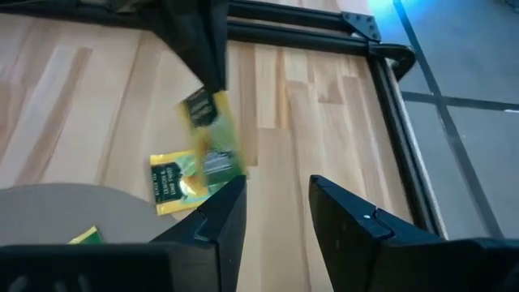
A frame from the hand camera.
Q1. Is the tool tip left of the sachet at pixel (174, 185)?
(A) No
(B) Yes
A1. (A)

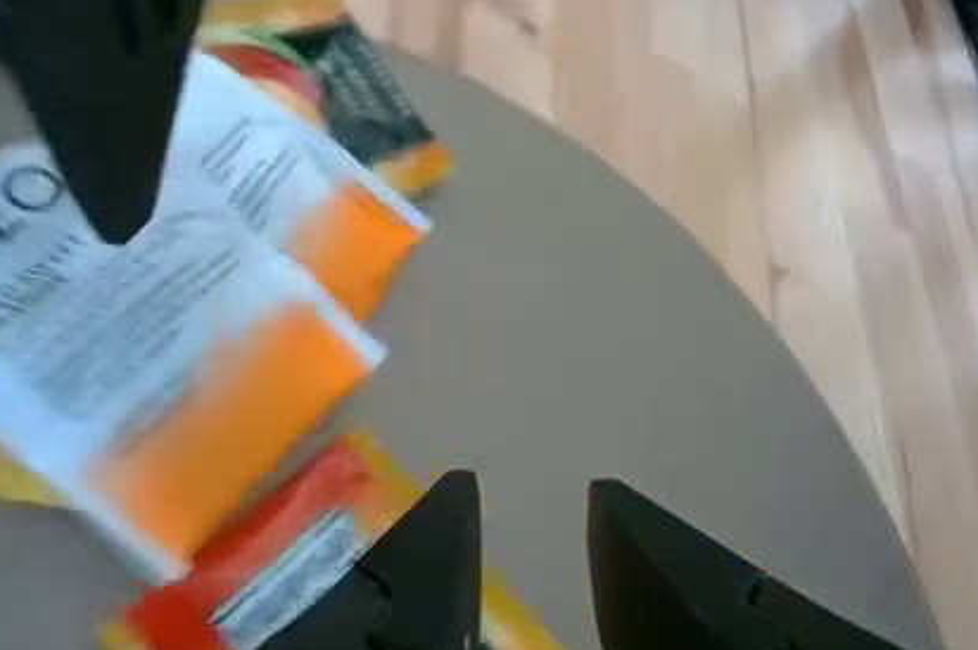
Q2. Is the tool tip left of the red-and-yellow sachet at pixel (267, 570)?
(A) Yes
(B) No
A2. (B)

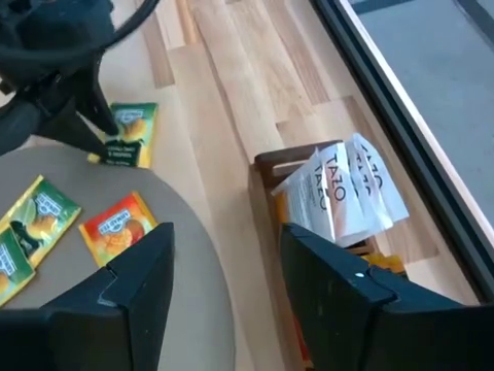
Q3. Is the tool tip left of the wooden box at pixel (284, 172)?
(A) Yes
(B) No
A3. (A)

